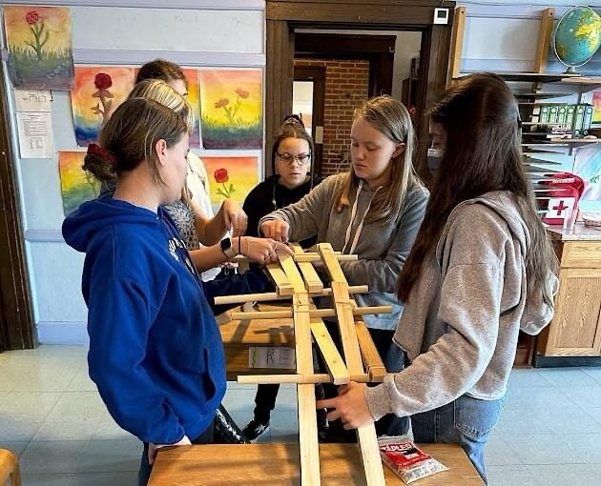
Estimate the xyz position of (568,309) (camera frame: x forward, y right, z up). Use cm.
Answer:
(295, 157, -39)

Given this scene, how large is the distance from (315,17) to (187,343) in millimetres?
2384

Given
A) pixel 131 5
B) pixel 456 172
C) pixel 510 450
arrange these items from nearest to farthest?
pixel 456 172, pixel 510 450, pixel 131 5

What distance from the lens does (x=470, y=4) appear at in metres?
2.90

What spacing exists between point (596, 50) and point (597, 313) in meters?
1.55

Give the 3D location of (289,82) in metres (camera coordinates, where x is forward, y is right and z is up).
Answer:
(2.94, -0.06, 0.94)

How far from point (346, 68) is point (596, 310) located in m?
4.71

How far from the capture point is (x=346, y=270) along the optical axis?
150cm

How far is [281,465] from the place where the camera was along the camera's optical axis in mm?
1010

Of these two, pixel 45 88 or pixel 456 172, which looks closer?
pixel 456 172

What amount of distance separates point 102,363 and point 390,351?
1.06 metres

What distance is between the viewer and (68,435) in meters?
2.34

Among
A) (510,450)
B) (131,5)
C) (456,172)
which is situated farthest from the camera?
(131,5)

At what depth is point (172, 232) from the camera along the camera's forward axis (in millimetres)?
1167

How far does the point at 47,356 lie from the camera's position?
308 centimetres

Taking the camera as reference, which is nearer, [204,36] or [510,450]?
[510,450]

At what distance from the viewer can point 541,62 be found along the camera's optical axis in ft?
9.62

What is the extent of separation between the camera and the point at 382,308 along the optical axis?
4.28ft

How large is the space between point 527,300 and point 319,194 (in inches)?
33.7

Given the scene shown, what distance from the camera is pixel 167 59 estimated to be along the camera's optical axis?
9.45 feet

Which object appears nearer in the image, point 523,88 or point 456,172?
point 456,172

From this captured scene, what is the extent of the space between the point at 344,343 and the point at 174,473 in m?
0.44

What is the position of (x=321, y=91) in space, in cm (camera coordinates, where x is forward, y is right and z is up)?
(675, 28, 204)
